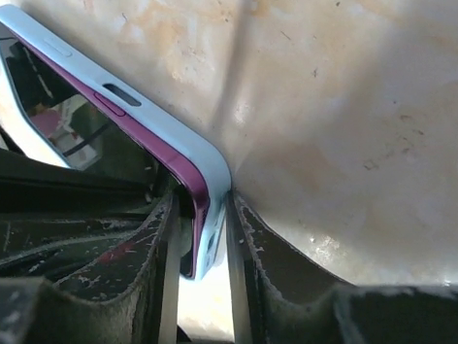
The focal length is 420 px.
[INFO] gripper approach distance the phone near (x=114, y=135): 27 millimeters
[INFO] the phone near (x=114, y=135) L/R of the gripper: Left
